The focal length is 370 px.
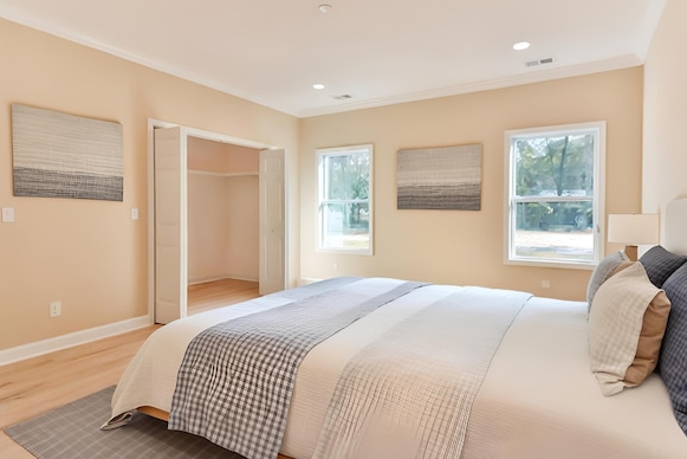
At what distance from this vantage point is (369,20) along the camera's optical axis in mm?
2978

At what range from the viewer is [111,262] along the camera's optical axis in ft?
12.0

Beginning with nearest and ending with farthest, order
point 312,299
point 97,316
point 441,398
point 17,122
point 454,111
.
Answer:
point 441,398 → point 312,299 → point 17,122 → point 97,316 → point 454,111

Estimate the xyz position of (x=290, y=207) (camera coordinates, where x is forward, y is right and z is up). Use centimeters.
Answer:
(555, -79, 33)

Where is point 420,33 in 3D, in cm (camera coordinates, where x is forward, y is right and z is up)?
(319, 68, 171)

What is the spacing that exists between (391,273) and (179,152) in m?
3.01

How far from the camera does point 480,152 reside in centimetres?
438

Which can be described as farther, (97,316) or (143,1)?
(97,316)

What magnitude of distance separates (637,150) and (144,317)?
210 inches

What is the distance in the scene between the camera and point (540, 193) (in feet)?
13.6

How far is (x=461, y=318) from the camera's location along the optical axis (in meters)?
2.09

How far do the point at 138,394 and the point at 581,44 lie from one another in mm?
4382

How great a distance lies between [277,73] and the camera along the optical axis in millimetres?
4194

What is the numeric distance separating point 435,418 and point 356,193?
4.36 m

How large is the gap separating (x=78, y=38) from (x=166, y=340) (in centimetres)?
301

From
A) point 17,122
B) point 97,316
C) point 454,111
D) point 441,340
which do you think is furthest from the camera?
point 454,111

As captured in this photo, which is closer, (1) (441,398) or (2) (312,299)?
(1) (441,398)

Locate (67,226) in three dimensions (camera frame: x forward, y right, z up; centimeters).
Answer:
(335, -244, 3)

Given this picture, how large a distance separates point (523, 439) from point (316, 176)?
488 centimetres

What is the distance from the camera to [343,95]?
4.91 m

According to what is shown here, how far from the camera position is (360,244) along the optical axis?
5.45m

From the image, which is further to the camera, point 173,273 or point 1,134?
point 173,273

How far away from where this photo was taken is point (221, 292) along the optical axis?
220 inches
